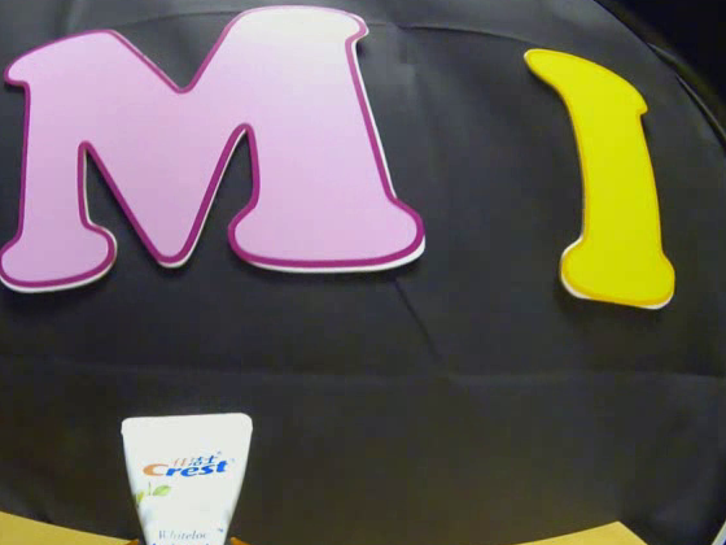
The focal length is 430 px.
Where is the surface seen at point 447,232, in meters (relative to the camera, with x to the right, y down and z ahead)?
(0.073, -0.038, 0.346)

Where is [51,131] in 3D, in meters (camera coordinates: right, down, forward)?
(-0.259, -0.167, 0.288)

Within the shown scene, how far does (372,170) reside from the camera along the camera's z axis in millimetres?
337

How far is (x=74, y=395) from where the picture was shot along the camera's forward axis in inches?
11.71

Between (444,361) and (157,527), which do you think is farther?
(444,361)

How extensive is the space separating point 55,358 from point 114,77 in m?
0.314

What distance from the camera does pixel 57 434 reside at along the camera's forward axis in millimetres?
298

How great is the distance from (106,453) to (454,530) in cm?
37.4

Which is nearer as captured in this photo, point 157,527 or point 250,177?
point 157,527

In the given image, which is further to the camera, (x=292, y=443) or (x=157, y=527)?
(x=292, y=443)

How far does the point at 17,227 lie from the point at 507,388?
1.547 feet

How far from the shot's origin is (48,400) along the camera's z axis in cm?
29.4

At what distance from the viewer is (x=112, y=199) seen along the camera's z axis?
30.0 cm

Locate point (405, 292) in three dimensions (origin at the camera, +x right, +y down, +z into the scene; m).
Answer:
(0.034, 0.017, 0.338)

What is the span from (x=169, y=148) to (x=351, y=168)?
0.487 ft

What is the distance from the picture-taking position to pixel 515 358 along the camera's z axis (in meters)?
0.354

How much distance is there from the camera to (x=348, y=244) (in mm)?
330

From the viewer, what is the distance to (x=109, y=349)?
30.1cm

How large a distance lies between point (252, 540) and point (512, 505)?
0.927ft

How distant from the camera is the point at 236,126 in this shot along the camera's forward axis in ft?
1.051

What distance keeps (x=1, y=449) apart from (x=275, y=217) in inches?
16.36
